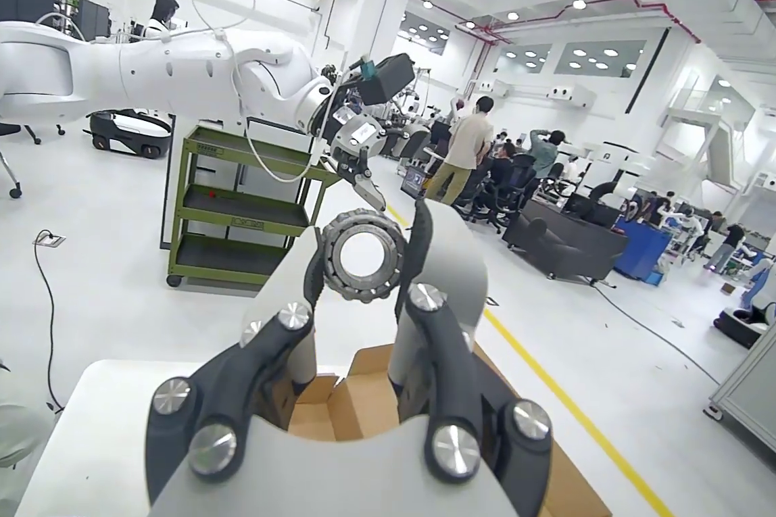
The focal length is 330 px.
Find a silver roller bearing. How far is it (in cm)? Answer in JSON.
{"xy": [378, 284], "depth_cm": 12.1}
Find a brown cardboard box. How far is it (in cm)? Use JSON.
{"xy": [355, 408], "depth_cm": 51.1}
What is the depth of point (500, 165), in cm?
355.1
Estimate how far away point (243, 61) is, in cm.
39.7
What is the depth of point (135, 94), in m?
0.399
